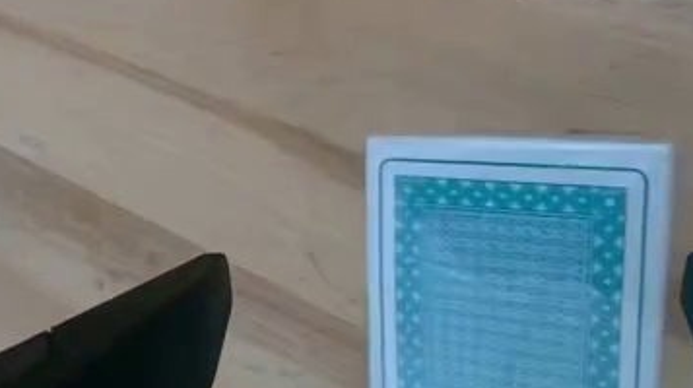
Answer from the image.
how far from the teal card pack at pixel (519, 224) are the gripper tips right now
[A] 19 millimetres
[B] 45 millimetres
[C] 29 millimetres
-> C
